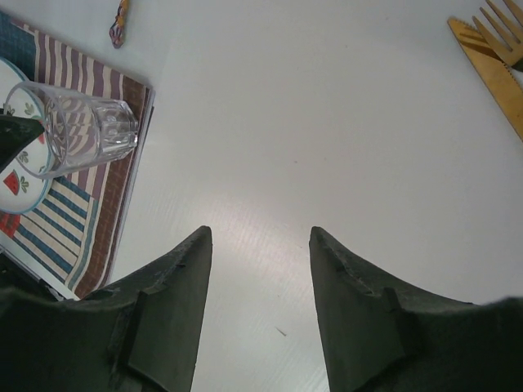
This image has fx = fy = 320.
quick one: in the image, would the plate located at (22, 191) go down or up to get to the gold-bladed knife located at (494, 73)? Return JSON.
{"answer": "up"}
Seen from the camera, does the gold-bladed knife located at (494, 73) have to move closer or farther to get over to the plate located at (22, 191)? Return JSON.
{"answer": "farther"}
For the gold-bladed knife located at (494, 73), the stationary target, which direction must the plate located at (22, 191) be moved horizontally in the image? Return JSON.
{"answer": "right"}
